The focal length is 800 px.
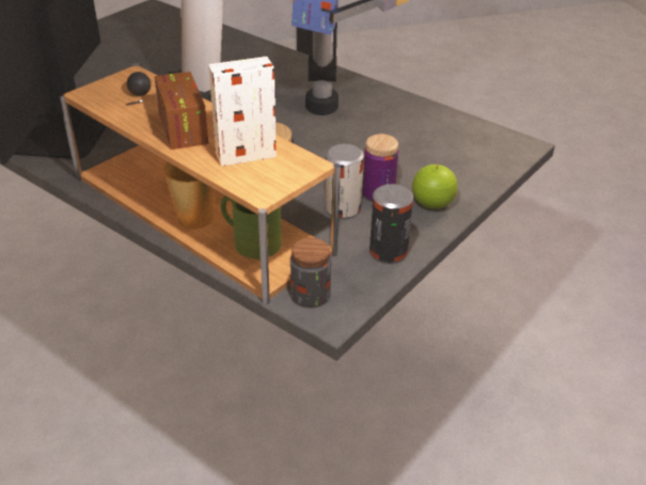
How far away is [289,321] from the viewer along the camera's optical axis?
124.8cm

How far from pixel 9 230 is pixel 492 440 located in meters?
1.621

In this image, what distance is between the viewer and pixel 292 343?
2.177 m

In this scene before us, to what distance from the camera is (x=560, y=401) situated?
6.667ft

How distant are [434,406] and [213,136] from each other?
1015mm

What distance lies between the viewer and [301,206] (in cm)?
148.3

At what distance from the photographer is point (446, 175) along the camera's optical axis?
1.440 meters

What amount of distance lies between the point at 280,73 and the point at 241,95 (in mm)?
733

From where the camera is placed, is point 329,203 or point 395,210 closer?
point 395,210

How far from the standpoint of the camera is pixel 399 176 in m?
1.565

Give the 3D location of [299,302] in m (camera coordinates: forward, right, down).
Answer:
(1.268, -0.037, 0.096)

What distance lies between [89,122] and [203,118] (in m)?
0.517

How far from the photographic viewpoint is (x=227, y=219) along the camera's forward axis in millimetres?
1380

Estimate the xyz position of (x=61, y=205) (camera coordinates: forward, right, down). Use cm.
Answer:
(265.5, -86.7, -12.2)

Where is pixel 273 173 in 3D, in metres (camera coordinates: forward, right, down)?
(1.243, -0.076, -0.107)

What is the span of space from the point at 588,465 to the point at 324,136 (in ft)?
3.258

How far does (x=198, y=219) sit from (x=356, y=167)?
28.9cm

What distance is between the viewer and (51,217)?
2.604m

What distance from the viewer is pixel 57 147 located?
161.0 centimetres
